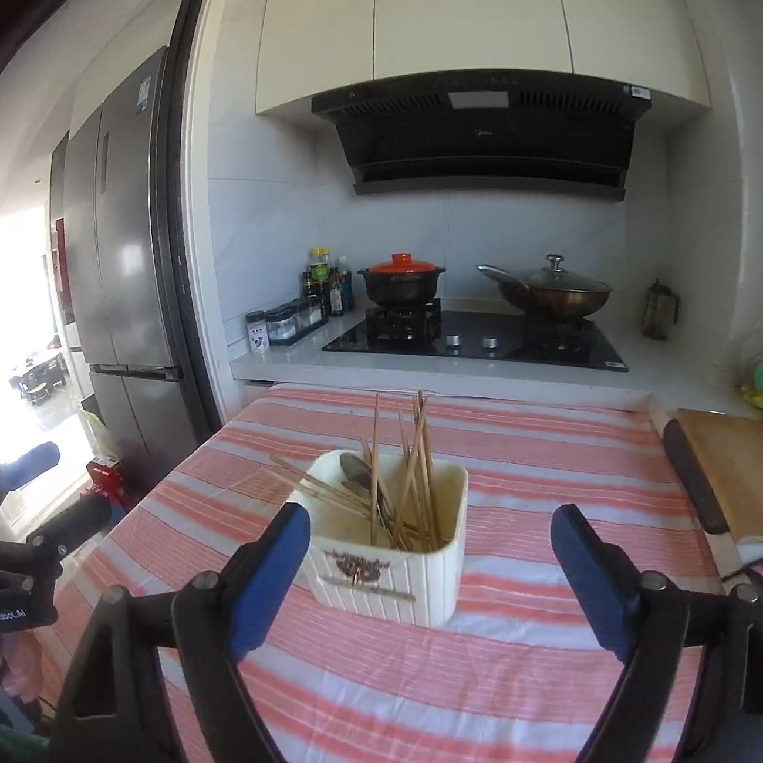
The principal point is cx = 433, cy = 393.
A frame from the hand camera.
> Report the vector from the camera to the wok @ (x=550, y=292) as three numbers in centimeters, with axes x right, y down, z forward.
[28.7, -26.7, 78.6]
